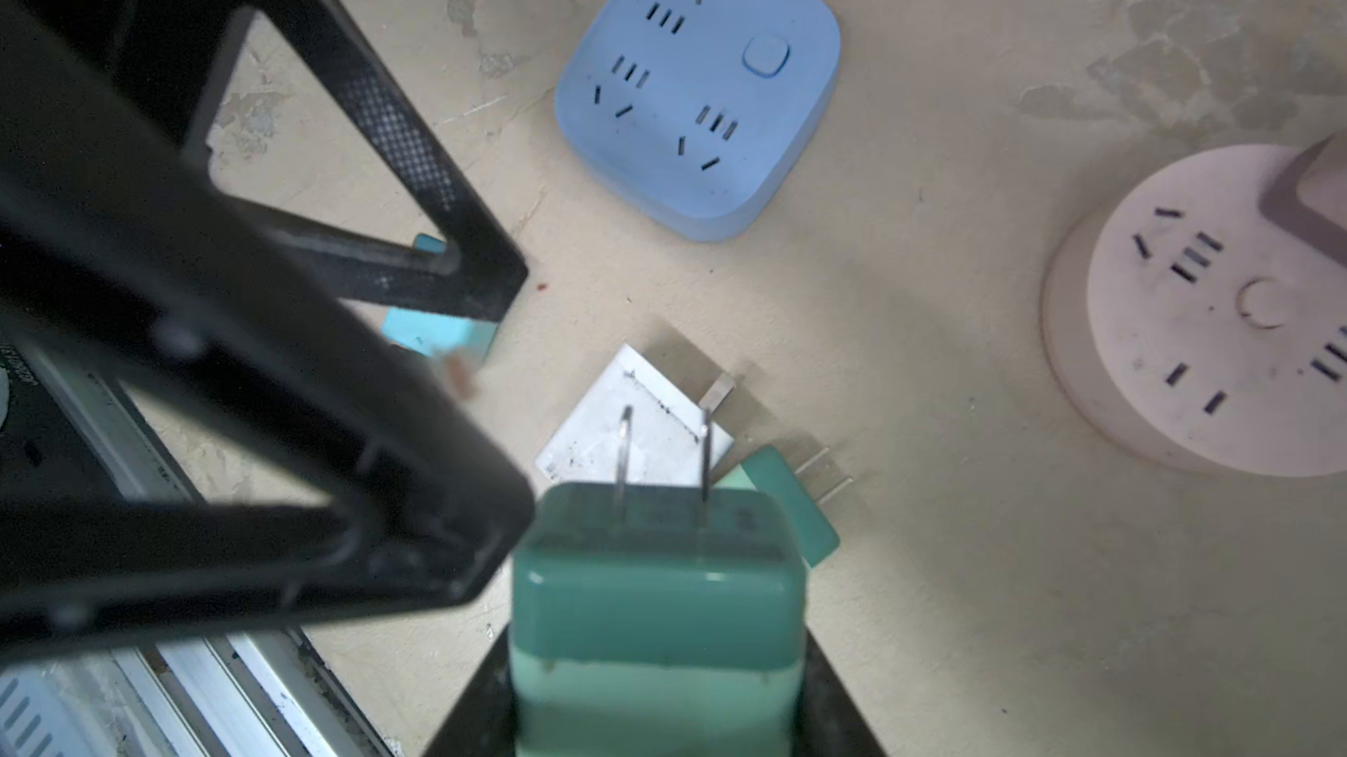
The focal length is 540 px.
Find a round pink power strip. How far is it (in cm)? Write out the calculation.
Location: (1229, 353)
Edges: (1232, 146), (1232, 469)
Size in pixels = 469 - 146 = 323 px
Actual size ≈ 9.8 cm
Distance from the camera = focal length · actual size / size in pixels = 540 · 9.8 / 323 = 16.4 cm
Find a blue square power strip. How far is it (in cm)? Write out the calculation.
Location: (698, 75)
Edges: (596, 17), (801, 151)
Size in pixels = √((801 - 596)² + (151 - 17)²) = 245 px
Actual size ≈ 10.0 cm
Distance from the camera = focal length · actual size / size in pixels = 540 · 10.0 / 245 = 22.0 cm
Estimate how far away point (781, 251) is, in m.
0.227
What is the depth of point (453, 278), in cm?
10.8
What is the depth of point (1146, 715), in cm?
18.4
